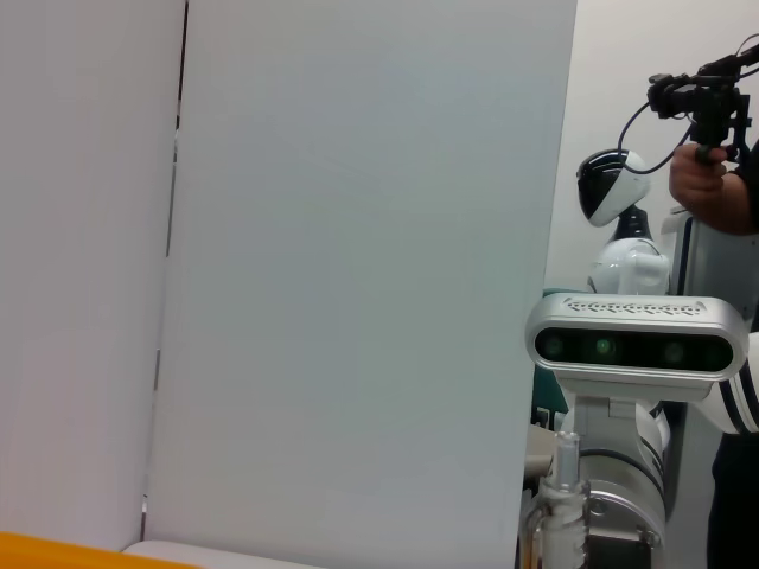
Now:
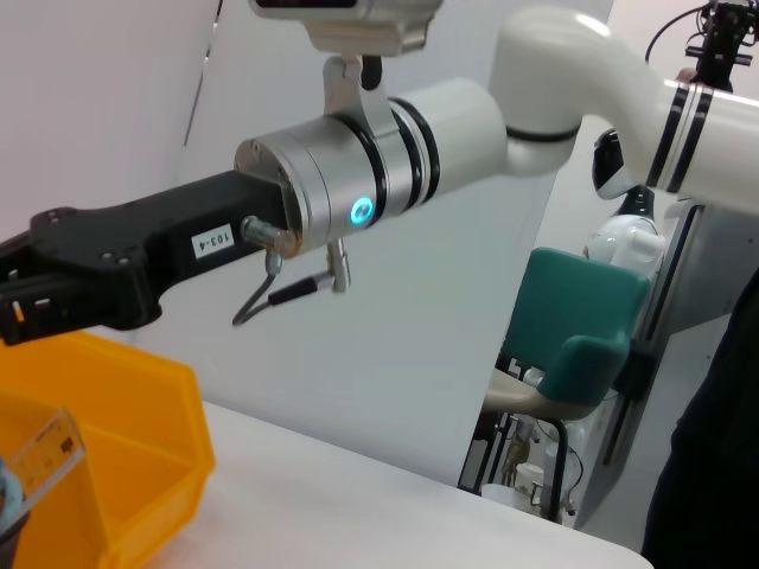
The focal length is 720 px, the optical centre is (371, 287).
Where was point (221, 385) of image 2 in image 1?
[245, 532]
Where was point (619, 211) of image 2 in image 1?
[615, 236]
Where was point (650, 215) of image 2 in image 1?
[647, 235]
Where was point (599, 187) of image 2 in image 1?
[590, 216]
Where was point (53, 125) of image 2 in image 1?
[21, 323]
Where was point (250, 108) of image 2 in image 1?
[224, 243]
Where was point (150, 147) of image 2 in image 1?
[128, 307]
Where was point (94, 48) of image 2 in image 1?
[51, 234]
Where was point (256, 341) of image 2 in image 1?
[273, 479]
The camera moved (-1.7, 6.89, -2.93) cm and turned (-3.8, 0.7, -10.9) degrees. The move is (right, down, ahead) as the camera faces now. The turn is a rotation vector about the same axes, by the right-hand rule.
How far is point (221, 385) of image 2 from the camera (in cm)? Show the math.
Same point in image 1: (245, 532)
Lens distortion: small
Without the rotation = (245, 532) rotated by (3.8, -0.7, 10.9) degrees = (200, 452)
Disparity in y = 452 - 385 = 67 px
Pixels from centre = 452 - 287 = 165 px
Depth = (focal length · move down - pixels from centre · move ahead) / disparity = (720 · 6.89 - 165 · (-2.93)) / 67 = (4960.8 - (-483.45)) / 67 = 5444.25 / 67 = 81.3 cm
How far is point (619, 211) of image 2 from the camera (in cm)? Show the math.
Same point in image 1: (615, 236)
Lens distortion: small
Without the rotation = (615, 236) rotated by (3.8, -0.7, 10.9) degrees = (616, 235)
Disparity in y = 235 - 211 = 24 px
Pixels from centre = 235 - 287 = -52 px
Depth = (focal length · move down - pixels from centre · move ahead) / disparity = (720 · 6.89 - (-52) · (-2.93)) / 24 = (4960.8 - 152.36) / 24 = 4808.44 / 24 = 200.4 cm
